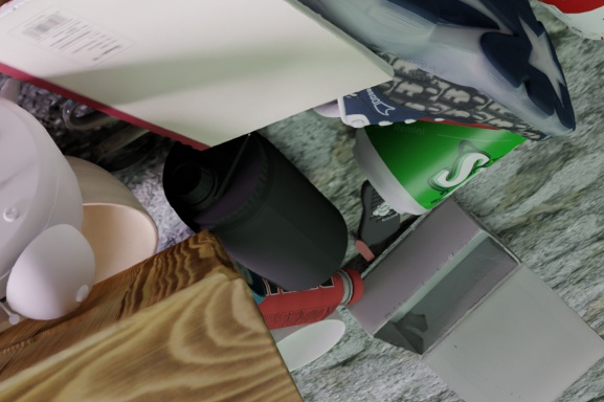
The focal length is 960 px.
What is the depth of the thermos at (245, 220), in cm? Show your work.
Opposite edges: (178, 143), (320, 285)
True span parallel to the image plane ≈ 15.3 cm
Apparent span = sqrt((320 - 178)^2 + (285 - 143)^2) = 201 px
Distance from the camera = focal length * true span / apparent span = 960 * 15.3 / 201 = 73.1 cm
